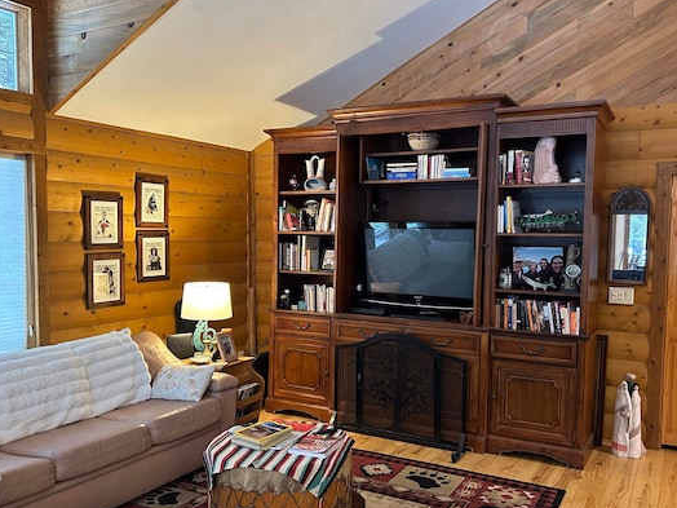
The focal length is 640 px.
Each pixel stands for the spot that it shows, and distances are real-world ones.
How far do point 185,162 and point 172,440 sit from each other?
8.29ft

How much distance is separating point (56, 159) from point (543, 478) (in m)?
3.71

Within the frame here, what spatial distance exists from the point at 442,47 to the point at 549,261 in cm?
197

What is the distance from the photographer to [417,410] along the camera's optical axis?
4.54 m

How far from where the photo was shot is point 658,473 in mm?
3987

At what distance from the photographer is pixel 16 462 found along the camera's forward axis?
113 inches

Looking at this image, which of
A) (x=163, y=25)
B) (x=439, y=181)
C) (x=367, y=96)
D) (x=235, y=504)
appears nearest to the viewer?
(x=235, y=504)

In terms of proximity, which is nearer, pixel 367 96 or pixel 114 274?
pixel 114 274

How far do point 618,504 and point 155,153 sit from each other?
4.00 meters

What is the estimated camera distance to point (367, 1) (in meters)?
4.40

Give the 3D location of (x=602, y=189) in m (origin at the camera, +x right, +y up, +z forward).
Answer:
(1.83, 0.45, 4.46)

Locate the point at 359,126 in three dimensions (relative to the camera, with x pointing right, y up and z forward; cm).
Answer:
(16, 94, 480)

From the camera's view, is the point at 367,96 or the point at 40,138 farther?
the point at 367,96

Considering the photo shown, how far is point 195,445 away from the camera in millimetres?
3832

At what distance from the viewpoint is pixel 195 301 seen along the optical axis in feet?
15.1

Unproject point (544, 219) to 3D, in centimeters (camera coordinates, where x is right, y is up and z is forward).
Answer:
(138, 23, 429)

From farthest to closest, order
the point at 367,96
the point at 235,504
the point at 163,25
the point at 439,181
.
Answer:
the point at 367,96, the point at 439,181, the point at 163,25, the point at 235,504

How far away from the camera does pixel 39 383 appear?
134 inches

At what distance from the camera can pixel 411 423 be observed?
4.56 meters

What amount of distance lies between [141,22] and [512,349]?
9.97 ft

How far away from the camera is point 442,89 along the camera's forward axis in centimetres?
521

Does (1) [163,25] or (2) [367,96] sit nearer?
(1) [163,25]

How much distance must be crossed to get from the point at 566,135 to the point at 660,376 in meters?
1.78
